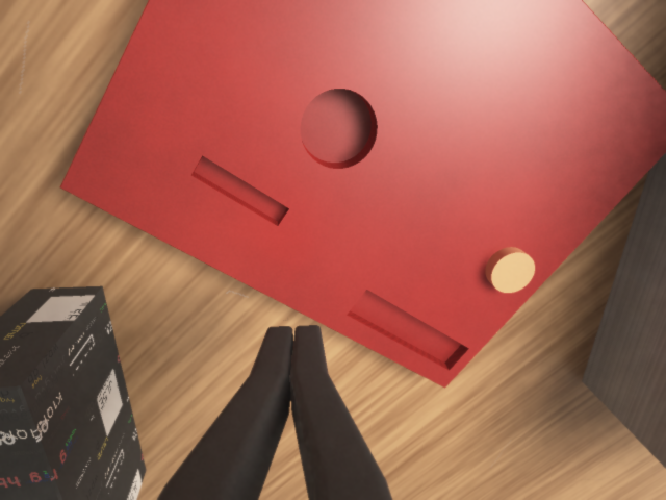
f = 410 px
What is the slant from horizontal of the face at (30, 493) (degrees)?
0°
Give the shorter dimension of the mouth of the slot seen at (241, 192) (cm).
1 cm
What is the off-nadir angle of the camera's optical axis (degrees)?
25°
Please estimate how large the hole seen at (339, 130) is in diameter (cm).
3 cm
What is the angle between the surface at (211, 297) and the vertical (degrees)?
90°
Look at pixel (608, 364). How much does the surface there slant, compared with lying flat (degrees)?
90°
